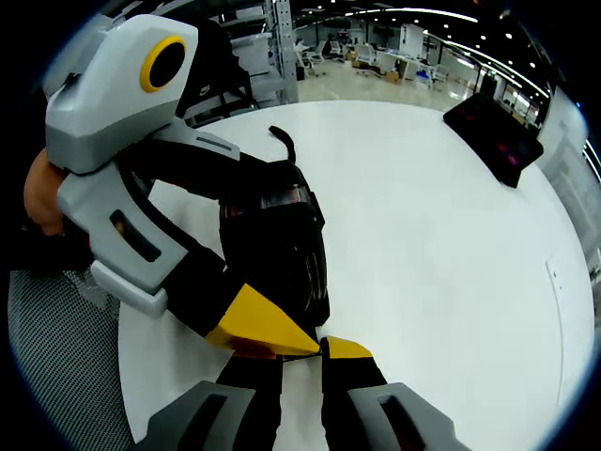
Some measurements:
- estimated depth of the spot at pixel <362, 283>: 5.7 inches
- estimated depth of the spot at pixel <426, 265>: 5.8 inches
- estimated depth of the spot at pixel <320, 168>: 8.4 inches
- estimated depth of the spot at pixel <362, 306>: 5.3 inches
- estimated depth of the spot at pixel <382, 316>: 5.1 inches
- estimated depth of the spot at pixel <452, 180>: 7.9 inches
